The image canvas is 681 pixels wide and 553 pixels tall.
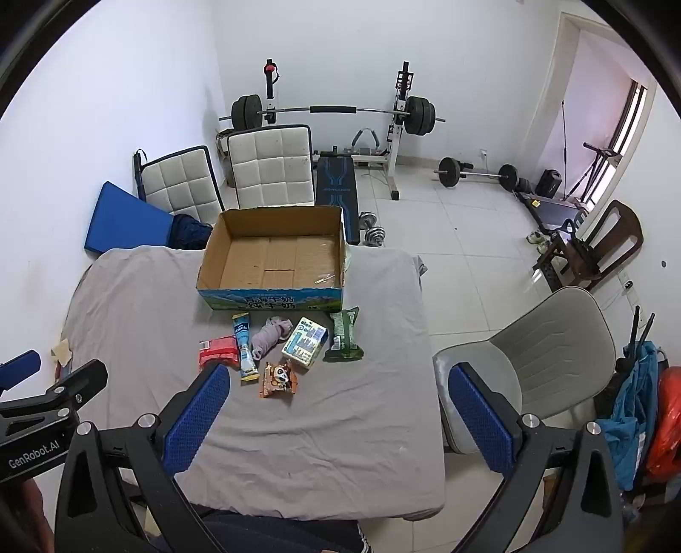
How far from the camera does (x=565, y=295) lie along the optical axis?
0.643 meters

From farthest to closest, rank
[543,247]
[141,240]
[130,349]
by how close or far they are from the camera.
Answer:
[543,247] > [141,240] > [130,349]

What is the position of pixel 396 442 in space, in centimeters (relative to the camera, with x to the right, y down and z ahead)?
(13.4, 36.9, 53.9)

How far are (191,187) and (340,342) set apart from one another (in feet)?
3.635

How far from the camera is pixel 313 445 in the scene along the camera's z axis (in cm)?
52.6

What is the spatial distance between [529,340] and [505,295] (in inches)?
39.05

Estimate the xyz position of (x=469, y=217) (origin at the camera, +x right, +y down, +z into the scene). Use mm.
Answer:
(1142, -623, 2061)

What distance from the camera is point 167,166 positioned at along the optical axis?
1000 millimetres

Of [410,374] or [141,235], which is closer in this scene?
[410,374]

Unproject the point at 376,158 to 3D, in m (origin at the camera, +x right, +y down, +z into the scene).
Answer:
(0.338, -1.221, 2.244)

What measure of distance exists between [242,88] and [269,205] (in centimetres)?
141.7

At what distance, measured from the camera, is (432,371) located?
0.642 metres

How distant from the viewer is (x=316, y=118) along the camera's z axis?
1948 mm

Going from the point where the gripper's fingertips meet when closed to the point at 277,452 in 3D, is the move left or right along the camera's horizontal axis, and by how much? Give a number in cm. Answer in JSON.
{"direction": "left", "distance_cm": 14.6}

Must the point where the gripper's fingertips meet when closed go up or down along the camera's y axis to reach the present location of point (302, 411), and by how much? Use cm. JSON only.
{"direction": "down", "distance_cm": 25.8}

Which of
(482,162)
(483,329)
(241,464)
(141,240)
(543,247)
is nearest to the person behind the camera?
(241,464)

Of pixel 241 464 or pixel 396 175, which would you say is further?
pixel 396 175

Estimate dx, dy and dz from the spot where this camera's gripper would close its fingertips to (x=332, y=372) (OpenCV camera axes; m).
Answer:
(-0.021, 0.174, 0.499)

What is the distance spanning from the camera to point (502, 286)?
1.681 meters

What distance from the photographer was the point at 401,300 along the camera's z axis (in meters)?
0.751

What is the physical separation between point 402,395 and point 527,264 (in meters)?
1.945

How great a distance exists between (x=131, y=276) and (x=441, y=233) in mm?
2004

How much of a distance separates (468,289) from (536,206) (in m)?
1.577

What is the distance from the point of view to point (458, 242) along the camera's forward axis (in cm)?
189.0

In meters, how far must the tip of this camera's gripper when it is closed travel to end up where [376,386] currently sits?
0.535

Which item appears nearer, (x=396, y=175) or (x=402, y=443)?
(x=402, y=443)

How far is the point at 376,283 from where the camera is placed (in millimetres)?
776
